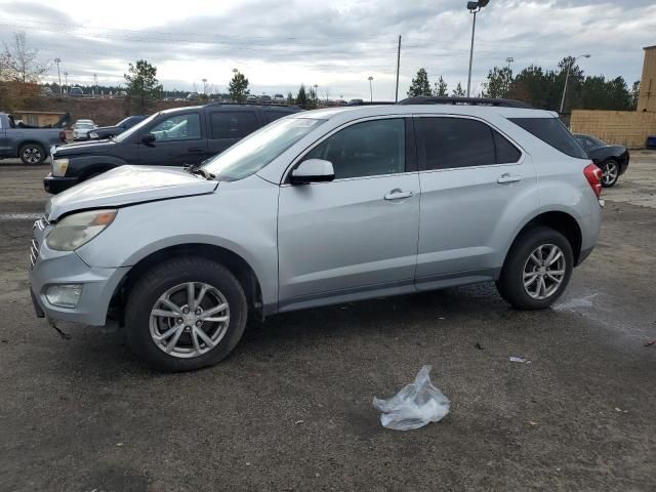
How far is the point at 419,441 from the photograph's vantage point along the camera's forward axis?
117 inches

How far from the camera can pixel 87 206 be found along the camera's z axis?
351 centimetres

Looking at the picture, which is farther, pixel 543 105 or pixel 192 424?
pixel 543 105

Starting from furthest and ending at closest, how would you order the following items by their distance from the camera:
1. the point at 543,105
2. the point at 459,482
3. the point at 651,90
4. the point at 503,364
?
1. the point at 543,105
2. the point at 651,90
3. the point at 503,364
4. the point at 459,482

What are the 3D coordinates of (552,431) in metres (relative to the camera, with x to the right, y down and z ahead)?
(1.27, 1.04, 3.09)

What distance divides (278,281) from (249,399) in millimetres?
846

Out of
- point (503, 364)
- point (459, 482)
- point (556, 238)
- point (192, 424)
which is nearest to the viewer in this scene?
point (459, 482)

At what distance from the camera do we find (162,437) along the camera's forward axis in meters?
2.99

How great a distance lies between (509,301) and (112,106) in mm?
82798

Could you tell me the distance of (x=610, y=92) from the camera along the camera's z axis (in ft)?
199

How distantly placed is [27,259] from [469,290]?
5.17 m

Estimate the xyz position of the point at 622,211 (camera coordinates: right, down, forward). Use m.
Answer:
(5.97, -0.70, 11.13)

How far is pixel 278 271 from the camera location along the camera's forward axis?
3834 mm

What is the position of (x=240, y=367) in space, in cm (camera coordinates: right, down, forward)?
(-61, 85, 385)

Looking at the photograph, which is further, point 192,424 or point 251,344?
point 251,344

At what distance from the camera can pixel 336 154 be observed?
4.10 m

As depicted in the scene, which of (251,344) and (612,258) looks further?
(612,258)

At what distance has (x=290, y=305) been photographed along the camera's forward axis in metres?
3.98

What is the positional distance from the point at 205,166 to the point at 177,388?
197 centimetres

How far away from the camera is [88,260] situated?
3.39 m

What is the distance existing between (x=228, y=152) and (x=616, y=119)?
3608 centimetres

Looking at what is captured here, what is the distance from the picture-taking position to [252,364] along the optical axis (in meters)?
3.90

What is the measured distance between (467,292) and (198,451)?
11.8 feet
